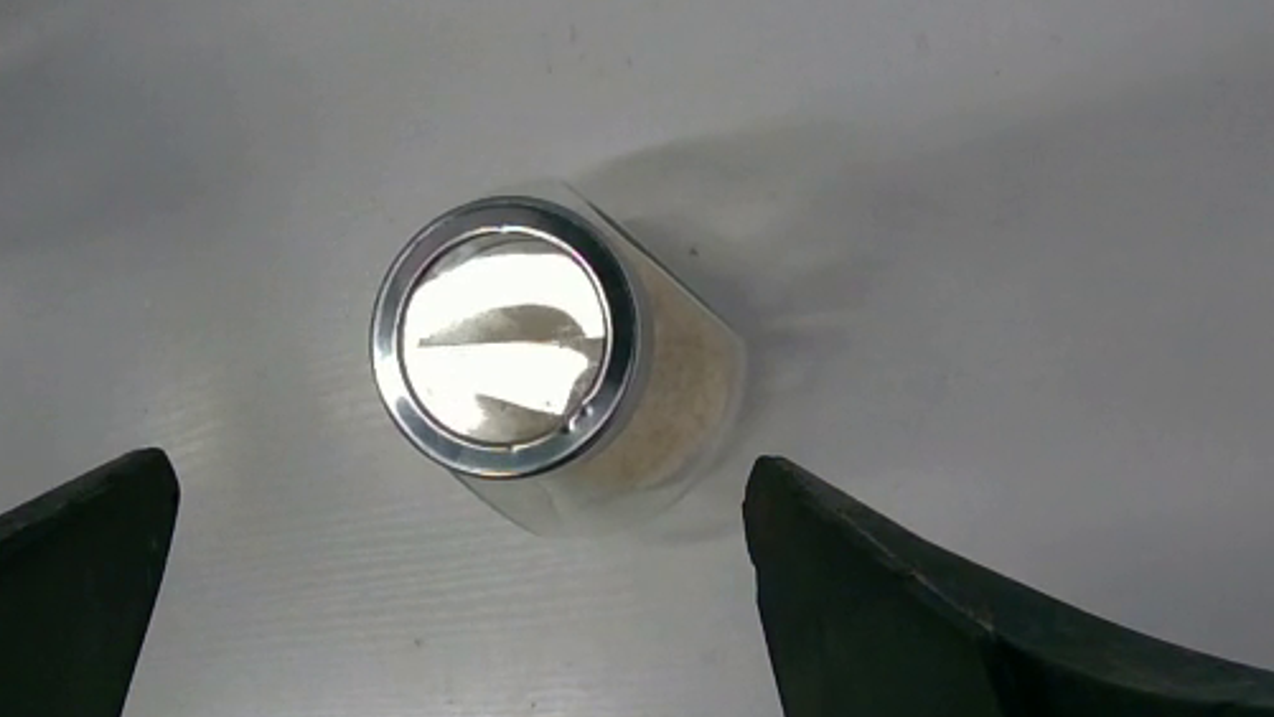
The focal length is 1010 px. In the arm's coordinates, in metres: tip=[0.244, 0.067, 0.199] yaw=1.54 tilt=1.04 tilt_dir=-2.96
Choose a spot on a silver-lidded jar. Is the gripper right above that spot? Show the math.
Silver-lidded jar: pixel (553, 369)
Where the gripper would land: (633, 479)
Error right in the image: about -0.011 m
Error up in the image: about 0.026 m
Image right, in the arm's axes = (cos(yaw), sin(yaw)) = (cos(1.54), sin(1.54)) = (0.031, 1.000)
Image up, in the arm's axes = (-sin(yaw), cos(yaw)) = (-1.000, 0.031)
Move = error right * image right + error up * image up = -0.011 * (0.031, 1.000) + 0.026 * (-1.000, 0.031) = (-0.026, -0.010) m
Target = tip + move = (0.244, 0.067) + (-0.026, -0.010) = (0.218, 0.057) m
Distance to move = sqrt((-0.026)^2 + (-0.010)^2) = 0.028 m
Lined up (within 0.02 m)? 0.028 >= 0.02, so no
